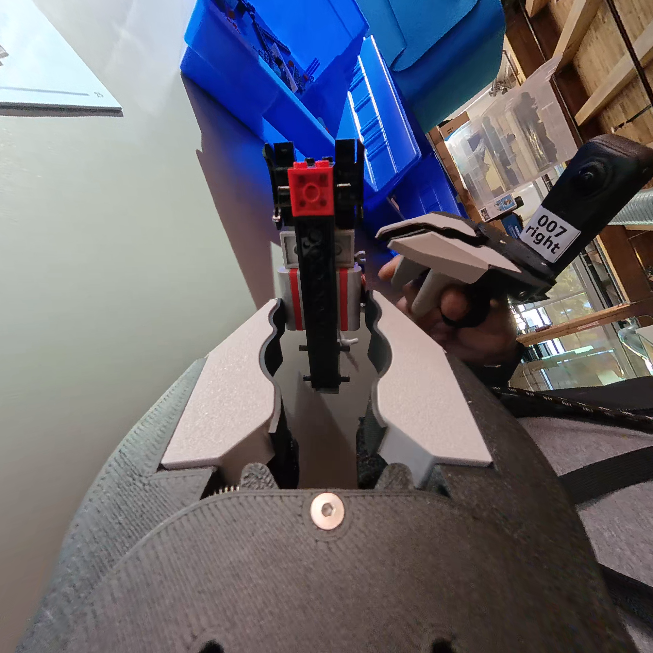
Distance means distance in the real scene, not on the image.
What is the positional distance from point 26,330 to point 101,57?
0.553ft

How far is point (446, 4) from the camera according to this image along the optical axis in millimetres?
410

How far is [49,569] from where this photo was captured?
7.9cm

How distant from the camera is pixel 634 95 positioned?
4014mm

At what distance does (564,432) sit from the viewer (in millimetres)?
212

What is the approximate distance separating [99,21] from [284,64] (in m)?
0.25

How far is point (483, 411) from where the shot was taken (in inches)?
2.89

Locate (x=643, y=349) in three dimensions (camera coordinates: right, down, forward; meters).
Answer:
(5.316, 0.390, 4.592)

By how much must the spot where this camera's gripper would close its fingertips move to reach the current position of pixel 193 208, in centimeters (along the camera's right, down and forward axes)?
(-8.1, -5.6, 1.5)

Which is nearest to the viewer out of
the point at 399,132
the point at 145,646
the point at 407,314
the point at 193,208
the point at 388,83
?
the point at 145,646

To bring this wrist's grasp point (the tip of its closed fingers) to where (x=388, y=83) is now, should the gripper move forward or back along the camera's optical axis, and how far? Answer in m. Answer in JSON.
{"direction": "forward", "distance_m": 0.184}

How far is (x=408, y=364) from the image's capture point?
0.09m

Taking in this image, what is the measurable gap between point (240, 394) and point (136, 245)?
0.340 ft

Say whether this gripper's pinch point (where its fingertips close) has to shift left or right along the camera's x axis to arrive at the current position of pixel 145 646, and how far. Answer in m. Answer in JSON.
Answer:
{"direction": "left", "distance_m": 0.025}

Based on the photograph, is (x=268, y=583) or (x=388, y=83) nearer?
(x=268, y=583)

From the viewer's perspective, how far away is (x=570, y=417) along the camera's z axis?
0.22m

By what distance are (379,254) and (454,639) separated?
39.0cm

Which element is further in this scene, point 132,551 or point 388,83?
point 388,83

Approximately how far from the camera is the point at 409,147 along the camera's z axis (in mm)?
295

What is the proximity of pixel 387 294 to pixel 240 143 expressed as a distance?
0.23 m

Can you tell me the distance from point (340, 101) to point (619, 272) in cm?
693.3

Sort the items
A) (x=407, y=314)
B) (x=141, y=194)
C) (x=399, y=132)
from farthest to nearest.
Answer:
1. (x=399, y=132)
2. (x=407, y=314)
3. (x=141, y=194)

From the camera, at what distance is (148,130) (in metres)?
0.16

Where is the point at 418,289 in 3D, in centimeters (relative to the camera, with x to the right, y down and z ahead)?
(8.1, -3.3, 24.1)

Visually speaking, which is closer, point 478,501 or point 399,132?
point 478,501

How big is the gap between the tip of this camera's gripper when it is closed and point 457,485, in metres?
0.11

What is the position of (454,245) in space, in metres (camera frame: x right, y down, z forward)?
(0.077, -0.048, 0.164)
